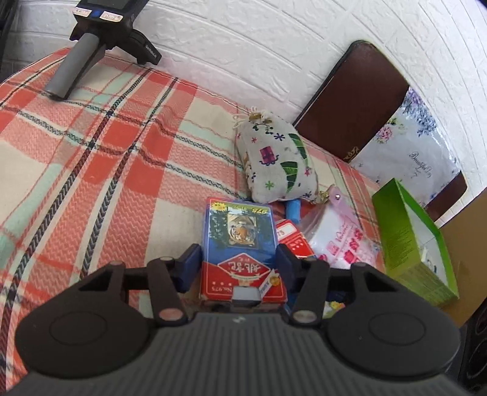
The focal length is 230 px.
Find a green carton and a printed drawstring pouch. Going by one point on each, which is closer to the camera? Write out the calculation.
Green carton: pixel (408, 240), depth: about 28.1 cm
Printed drawstring pouch: pixel (276, 164), depth: about 22.4 cm
Compare the depths: 22.4 < 28.1
Closer to the camera: printed drawstring pouch
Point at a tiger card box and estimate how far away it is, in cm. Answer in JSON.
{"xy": [240, 240], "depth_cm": 15.9}
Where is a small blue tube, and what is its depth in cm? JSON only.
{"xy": [292, 209], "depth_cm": 24.9}
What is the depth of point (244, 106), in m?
0.393
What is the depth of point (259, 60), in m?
0.348
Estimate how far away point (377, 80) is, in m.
0.342
